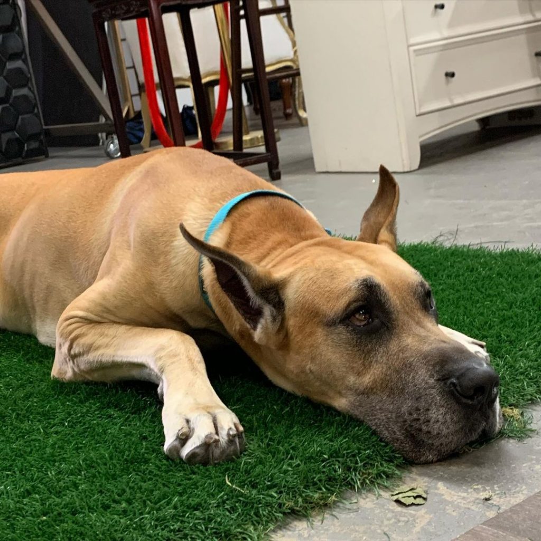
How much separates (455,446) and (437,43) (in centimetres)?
361

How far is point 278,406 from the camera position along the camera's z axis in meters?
1.77

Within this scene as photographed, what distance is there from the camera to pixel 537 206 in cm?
337

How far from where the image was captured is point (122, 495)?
1.47 m

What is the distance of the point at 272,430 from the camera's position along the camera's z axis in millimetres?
1662

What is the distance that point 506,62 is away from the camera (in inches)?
198

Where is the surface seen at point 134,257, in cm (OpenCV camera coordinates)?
(-35, -3, 206)

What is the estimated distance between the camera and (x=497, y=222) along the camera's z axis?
10.6ft

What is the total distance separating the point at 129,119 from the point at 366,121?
4.25 meters

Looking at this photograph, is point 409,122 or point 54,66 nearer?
point 409,122

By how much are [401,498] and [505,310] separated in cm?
95

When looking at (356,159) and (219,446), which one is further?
(356,159)

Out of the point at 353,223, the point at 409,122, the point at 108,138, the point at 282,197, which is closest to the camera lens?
the point at 282,197

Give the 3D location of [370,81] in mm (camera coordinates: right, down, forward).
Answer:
(582, -1103, 4664)

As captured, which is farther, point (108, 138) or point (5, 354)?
point (108, 138)

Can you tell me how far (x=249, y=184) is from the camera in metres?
2.14

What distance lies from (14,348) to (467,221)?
189cm

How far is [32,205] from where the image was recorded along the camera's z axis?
270cm

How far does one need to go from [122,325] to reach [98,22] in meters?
3.37

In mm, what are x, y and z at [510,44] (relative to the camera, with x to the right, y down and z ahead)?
(1513, -1426, 5043)

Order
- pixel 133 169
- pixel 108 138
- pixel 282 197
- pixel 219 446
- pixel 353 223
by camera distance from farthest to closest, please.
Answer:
pixel 108 138 > pixel 353 223 > pixel 133 169 > pixel 282 197 > pixel 219 446

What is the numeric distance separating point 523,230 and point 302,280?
5.47ft

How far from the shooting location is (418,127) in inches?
181
